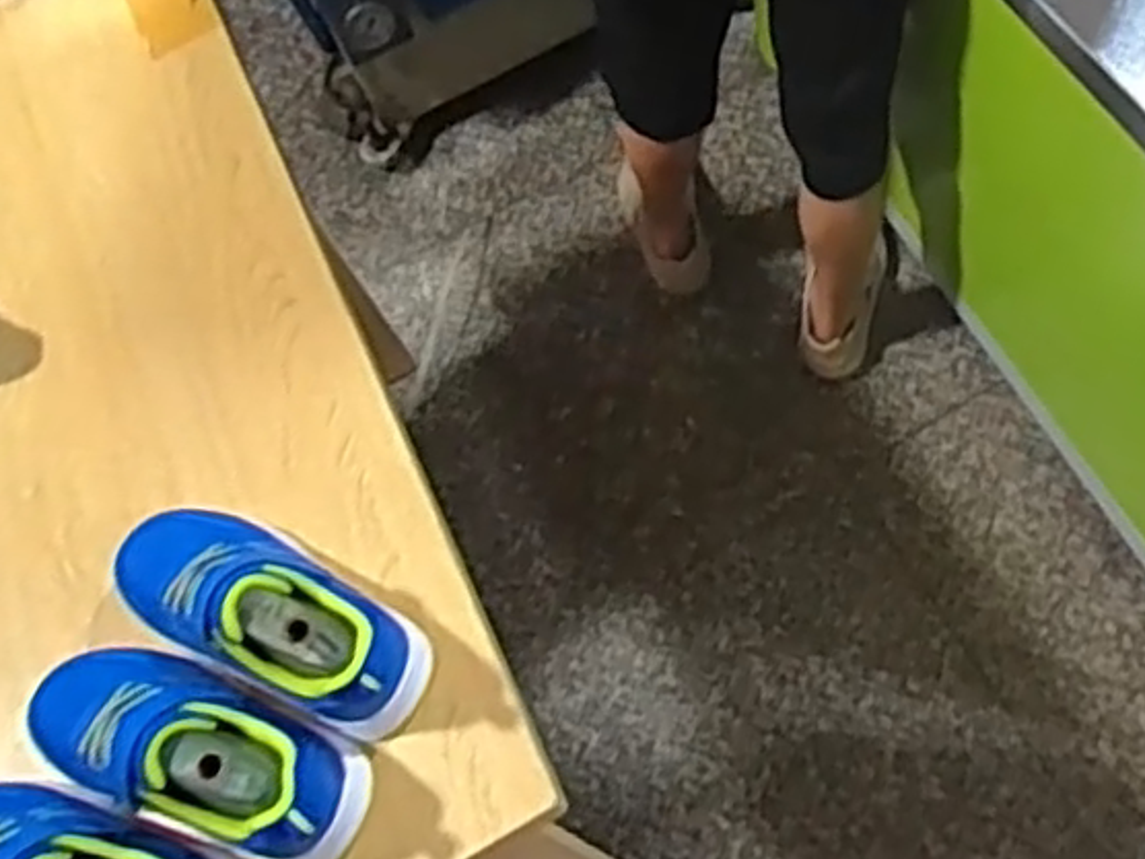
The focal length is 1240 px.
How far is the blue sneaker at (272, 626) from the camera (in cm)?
69.3
